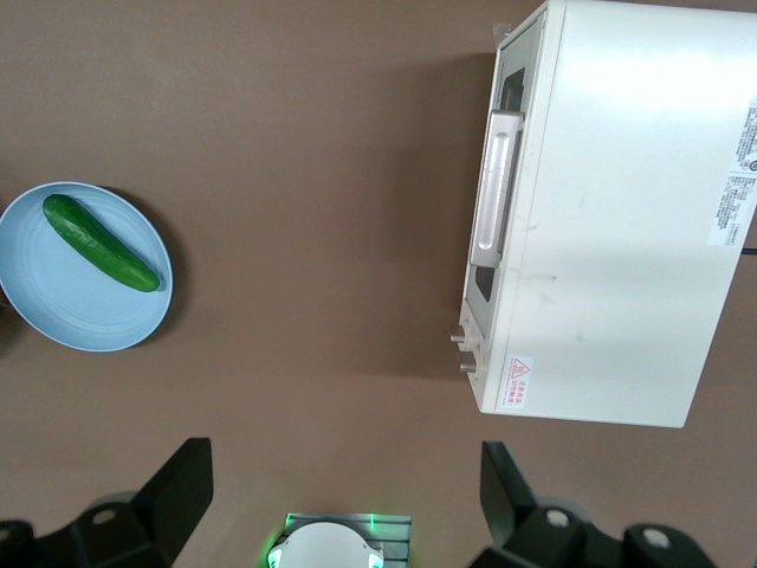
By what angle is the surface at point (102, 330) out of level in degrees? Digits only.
21

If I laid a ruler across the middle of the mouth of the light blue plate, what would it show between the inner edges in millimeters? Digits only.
201

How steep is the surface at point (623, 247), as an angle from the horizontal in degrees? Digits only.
1

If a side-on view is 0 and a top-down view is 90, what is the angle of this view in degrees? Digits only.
73

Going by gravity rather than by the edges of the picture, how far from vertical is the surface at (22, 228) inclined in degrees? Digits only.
63

